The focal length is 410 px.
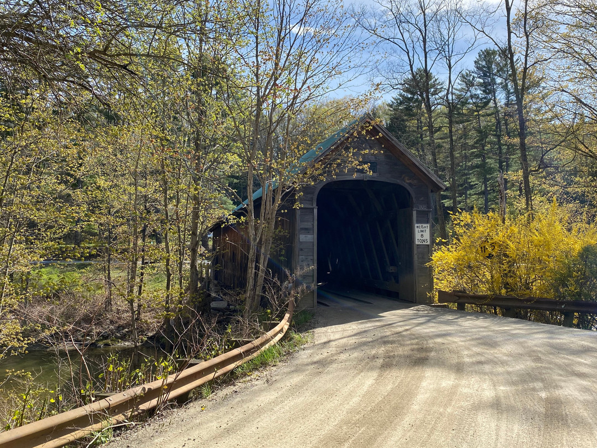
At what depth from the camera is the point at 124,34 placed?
4.49 metres

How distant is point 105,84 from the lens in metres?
5.18

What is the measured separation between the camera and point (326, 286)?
18.1 metres

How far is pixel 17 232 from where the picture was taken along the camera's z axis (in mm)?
8339

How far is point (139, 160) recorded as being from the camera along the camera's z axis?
10174mm

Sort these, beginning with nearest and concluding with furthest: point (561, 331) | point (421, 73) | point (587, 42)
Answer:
1. point (561, 331)
2. point (587, 42)
3. point (421, 73)

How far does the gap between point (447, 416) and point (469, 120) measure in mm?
32356

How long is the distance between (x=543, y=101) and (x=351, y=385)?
52.6 feet

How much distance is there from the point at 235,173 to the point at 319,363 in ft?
29.0

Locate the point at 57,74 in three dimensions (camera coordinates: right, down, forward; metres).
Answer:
(-2.75, -1.72, 4.65)

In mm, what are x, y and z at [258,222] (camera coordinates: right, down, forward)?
(-1092, -38, 10969)

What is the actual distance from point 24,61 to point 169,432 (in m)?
4.12

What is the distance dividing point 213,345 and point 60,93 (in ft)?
13.4

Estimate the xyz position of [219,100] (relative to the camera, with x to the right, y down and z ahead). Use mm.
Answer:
(-2025, -3172, 10462)

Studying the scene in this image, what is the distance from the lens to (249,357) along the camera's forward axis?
5618 mm

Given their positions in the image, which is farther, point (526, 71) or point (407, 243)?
point (526, 71)

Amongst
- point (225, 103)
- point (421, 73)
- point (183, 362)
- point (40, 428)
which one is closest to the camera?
point (40, 428)

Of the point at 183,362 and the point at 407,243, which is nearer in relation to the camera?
the point at 183,362

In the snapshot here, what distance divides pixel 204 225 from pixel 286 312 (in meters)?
4.94

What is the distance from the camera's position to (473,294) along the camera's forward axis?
34.7ft

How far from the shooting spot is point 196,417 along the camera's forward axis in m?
3.89

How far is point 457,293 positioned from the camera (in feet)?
36.0

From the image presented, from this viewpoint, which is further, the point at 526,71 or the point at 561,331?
the point at 526,71
